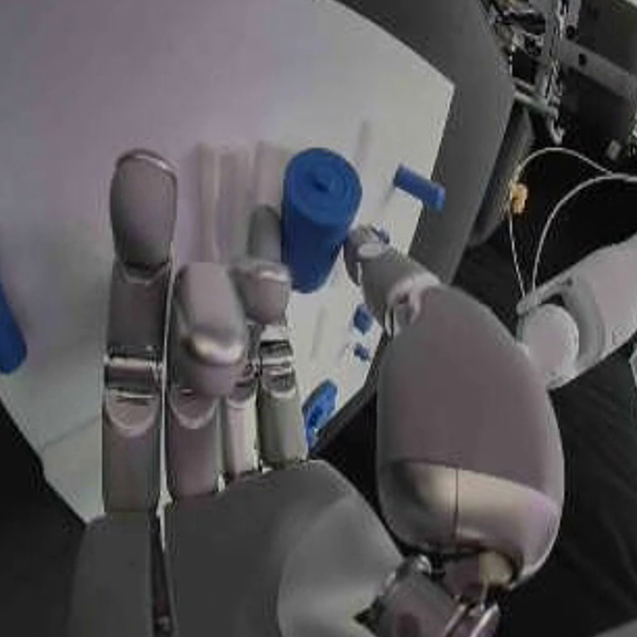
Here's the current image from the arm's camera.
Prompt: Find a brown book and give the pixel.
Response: Not in this picture.

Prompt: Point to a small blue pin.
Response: 419,188

